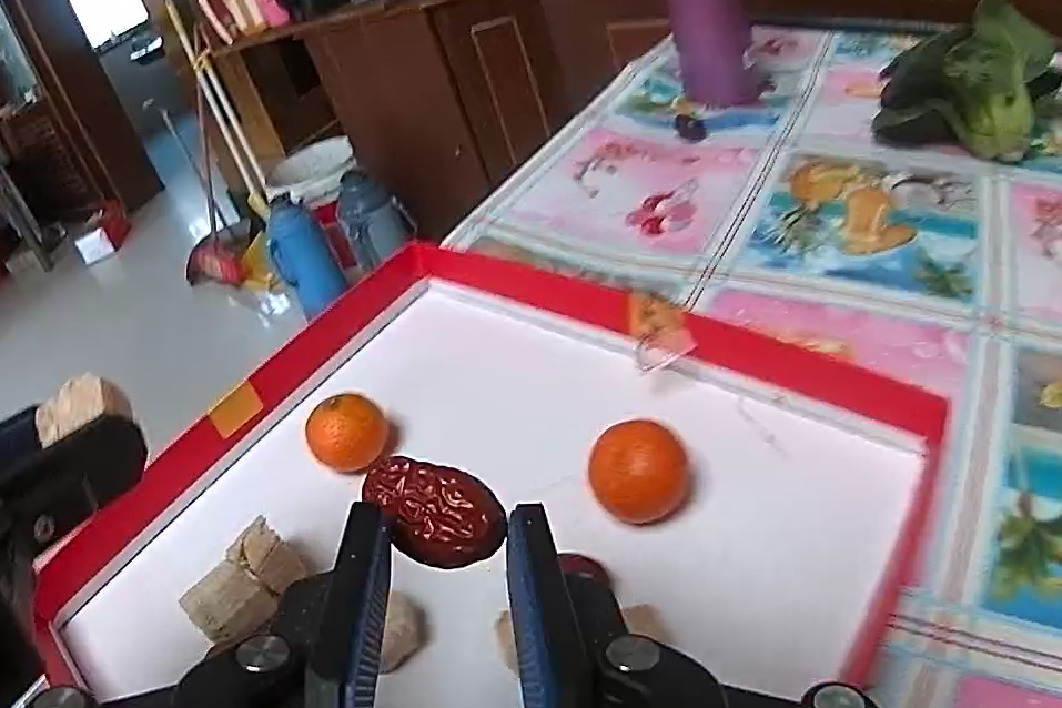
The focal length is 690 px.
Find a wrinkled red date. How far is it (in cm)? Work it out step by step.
Location: (445, 514)
Opposite edges: (420, 562), (444, 466)
Size in the image = √((444 - 420)² + (562 - 466)²) = 99 px
True size ≈ 1.9 cm
Distance = focal length · true size / size in the image = 690 · 1.9 / 99 = 13.2 cm
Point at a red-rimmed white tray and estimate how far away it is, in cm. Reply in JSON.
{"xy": [501, 368], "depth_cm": 29.5}
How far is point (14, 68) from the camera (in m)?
3.384
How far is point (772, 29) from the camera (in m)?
0.548
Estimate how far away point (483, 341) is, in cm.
31.4
